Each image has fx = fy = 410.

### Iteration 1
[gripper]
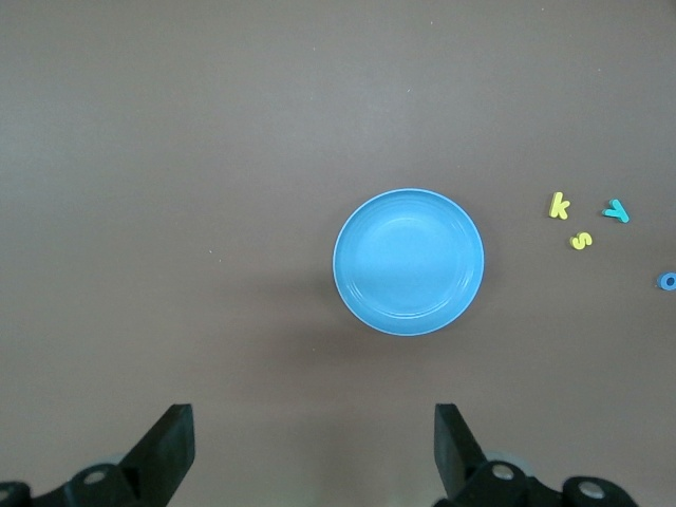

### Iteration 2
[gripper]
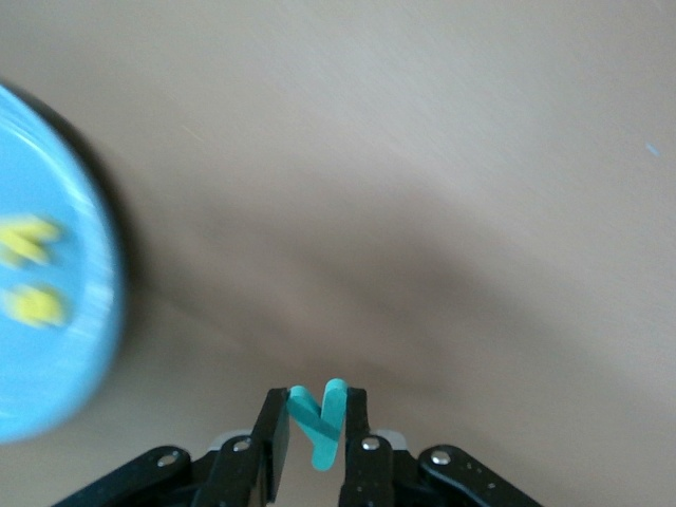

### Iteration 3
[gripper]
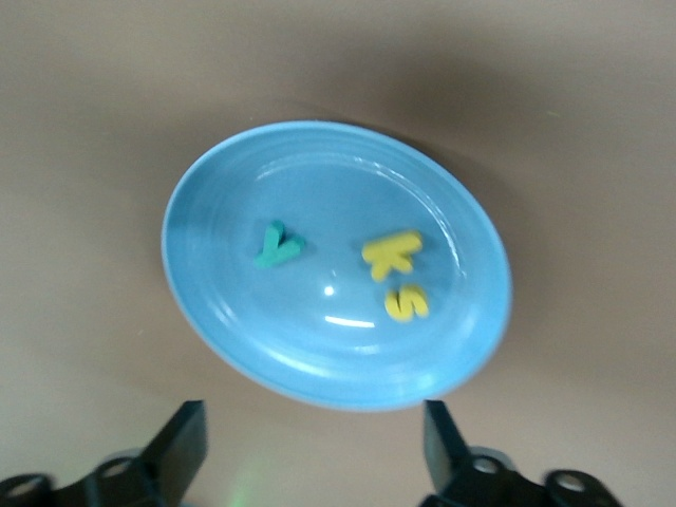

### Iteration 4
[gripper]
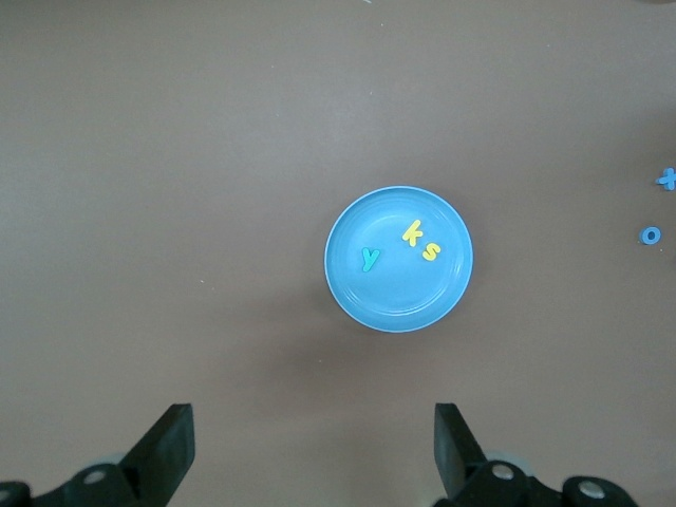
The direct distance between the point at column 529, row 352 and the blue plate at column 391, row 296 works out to 22.2 cm.
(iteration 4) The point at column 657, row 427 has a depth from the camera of 61.1 cm.
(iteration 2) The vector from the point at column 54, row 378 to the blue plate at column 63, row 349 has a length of 1.8 cm.
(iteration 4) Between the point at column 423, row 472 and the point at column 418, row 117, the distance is 51.9 cm.
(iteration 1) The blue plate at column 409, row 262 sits 55.4 cm from the camera.
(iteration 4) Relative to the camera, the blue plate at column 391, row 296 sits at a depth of 56.8 cm.
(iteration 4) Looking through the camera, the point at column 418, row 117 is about 53.9 cm away.
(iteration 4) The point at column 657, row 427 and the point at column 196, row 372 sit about 69.1 cm from each other.
